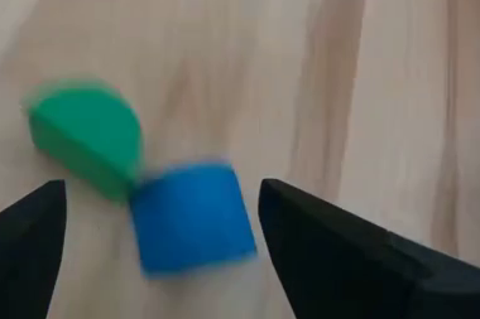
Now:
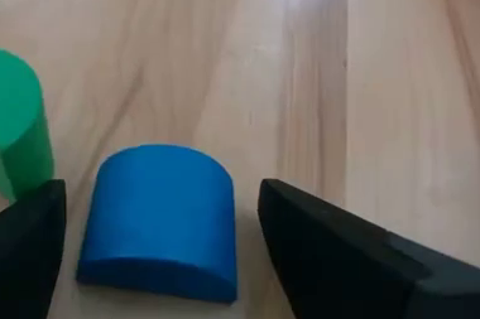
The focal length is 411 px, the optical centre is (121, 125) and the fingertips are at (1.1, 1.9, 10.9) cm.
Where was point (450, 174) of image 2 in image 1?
[418, 175]
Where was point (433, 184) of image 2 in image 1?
[405, 184]
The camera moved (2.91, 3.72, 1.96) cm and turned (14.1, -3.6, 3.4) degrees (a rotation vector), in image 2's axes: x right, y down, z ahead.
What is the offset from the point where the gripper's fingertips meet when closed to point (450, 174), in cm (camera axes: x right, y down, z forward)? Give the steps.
Same point in image 1: (418, 175)
Lens distortion: small
Corrected for the turn = (418, 175) rotated by (-14.1, 3.6, -3.4) degrees = (485, 267)
Disparity in y = 267 - 174 = 93 px
Pixels from centre = 267 - 125 = 142 px
Depth = (focal length * move down - pixels from centre * move ahead) / disparity = (411 * 3.72 - 142 * 1.96) / 93 = (1528.92 - 278.32) / 93 = 1250.6 / 93 = 13.4 cm
Right of the camera ≈ 10.9 cm
Down from the camera ≈ 1.6 cm
From the fingertips = (right, down, depth) - fingertips = (10.9, 1.6, 13.4) - (1.1, 1.9, 10.9) = (9.8, -0.3, 2.5) cm
Would the fingertips close on that exact spot? no
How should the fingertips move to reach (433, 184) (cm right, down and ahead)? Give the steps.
Same point in image 1: (405, 184)
Lens distortion: small
Corrected for the turn = (405, 184) rotated by (-14.1, 3.6, -3.4) degrees = (472, 279)
Disparity in y = 279 - 184 = 95 px
Pixels from centre = 279 - 125 = 154 px
Depth = (focal length * move down - pixels from centre * move ahead) / disparity = (411 * 3.72 - 154 * 1.96) / 95 = (1528.92 - 301.84) / 95 = 1227.08 / 95 = 12.9 cm
Right of the camera = (x - centre x) * depth / focal length = (433 - 121) * 12.9 / 411 = 9.8 cm
Down from the camera = (y - centre y) * depth / focal length = (184 - 125) * 12.9 / 411 = 1.9 cm
From the fingertips = (right, down, depth) - fingertips = (9.8, 1.9, 12.9) - (1.1, 1.9, 10.9) = (8.7, 0.0, 2.0) cm
Would the fingertips close on that exact spot? no
